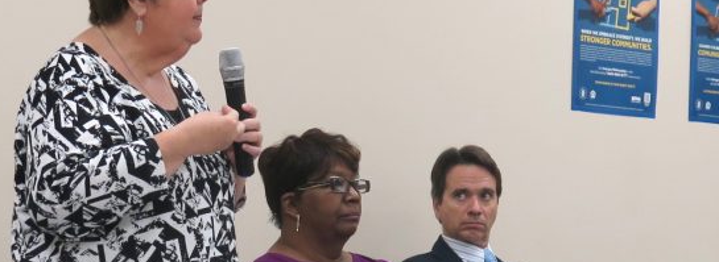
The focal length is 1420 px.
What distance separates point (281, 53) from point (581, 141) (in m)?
1.28

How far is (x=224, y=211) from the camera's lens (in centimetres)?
237

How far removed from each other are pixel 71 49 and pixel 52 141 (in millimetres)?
186

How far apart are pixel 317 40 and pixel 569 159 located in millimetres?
1128

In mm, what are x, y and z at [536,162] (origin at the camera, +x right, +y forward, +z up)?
(589, 4801, -106)

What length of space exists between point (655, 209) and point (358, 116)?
1368 millimetres

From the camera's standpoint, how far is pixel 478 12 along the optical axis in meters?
4.68

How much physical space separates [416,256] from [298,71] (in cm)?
65

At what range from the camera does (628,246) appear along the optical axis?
5.06 meters

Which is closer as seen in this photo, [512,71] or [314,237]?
[314,237]

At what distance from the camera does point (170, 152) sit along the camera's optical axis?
214cm

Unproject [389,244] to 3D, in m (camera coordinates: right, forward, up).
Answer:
(0.09, 4.44, -0.35)

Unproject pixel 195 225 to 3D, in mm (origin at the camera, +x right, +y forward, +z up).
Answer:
(-260, 2246, -151)

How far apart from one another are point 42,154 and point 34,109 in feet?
0.31

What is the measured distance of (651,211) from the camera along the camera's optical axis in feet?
16.8

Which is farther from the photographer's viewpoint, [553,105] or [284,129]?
[553,105]

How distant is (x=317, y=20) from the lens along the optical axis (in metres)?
4.23

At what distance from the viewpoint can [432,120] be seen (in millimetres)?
4534

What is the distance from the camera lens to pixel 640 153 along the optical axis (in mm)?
5081

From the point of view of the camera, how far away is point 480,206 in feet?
13.8

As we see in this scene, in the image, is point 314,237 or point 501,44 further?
point 501,44
